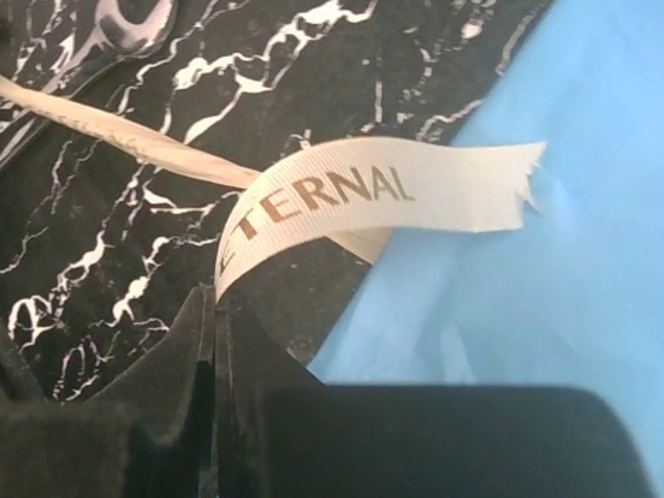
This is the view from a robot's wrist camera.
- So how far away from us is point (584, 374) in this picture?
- Approximately 0.192 metres.
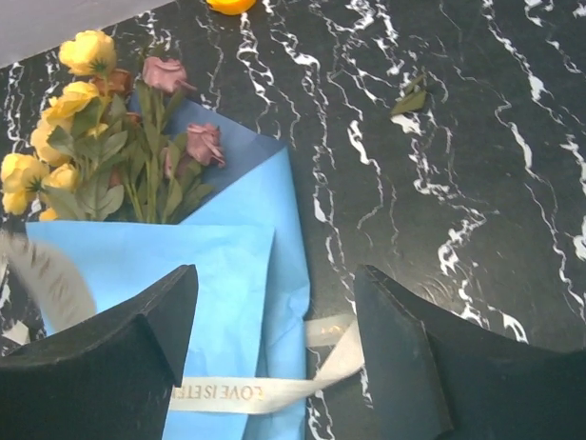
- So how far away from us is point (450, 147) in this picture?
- Approximately 0.402 metres.
